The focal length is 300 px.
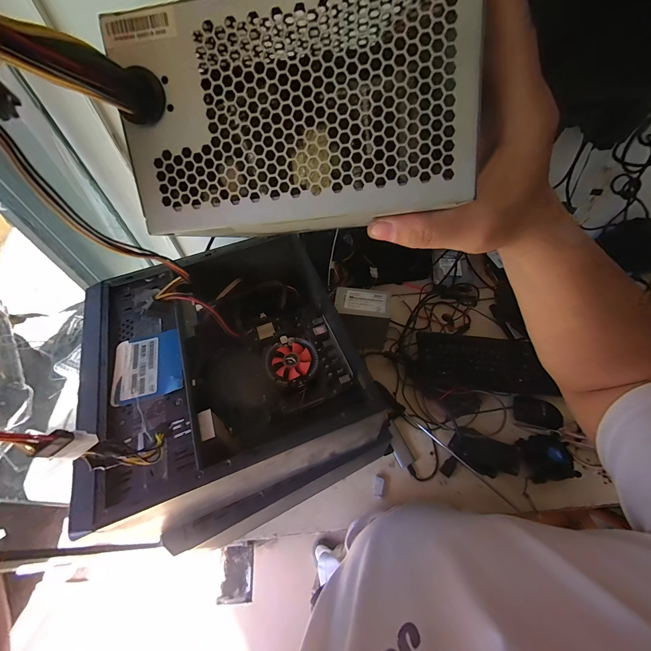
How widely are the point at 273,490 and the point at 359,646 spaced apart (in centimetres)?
29.9

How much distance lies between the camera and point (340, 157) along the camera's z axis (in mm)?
128

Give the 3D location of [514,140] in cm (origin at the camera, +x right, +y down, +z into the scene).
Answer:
(9.0, -8.8, 14.4)

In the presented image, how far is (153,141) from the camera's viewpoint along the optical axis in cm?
13.3

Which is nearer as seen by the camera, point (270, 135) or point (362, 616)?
point (270, 135)

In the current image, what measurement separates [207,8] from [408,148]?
0.308 ft

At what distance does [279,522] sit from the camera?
1.996 ft

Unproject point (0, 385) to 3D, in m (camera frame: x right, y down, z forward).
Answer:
(-1.417, 0.263, 1.324)

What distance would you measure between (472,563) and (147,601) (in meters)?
1.586

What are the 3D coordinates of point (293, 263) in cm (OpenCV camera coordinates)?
(-7.0, -13.3, 65.8)

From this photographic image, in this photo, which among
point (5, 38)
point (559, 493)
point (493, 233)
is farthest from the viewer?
point (559, 493)

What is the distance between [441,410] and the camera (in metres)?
0.714

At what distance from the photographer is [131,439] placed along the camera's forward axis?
15.62 inches

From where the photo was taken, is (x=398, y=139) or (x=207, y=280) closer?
(x=398, y=139)

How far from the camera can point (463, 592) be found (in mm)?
217

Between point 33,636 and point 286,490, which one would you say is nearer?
point 286,490

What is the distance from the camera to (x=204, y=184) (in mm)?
136

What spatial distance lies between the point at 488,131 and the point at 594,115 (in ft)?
2.265

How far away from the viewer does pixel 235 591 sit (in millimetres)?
1101

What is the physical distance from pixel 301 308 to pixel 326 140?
1.806ft

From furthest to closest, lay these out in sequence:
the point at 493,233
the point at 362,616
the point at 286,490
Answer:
the point at 286,490 > the point at 362,616 > the point at 493,233

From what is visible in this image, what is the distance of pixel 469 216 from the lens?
163mm
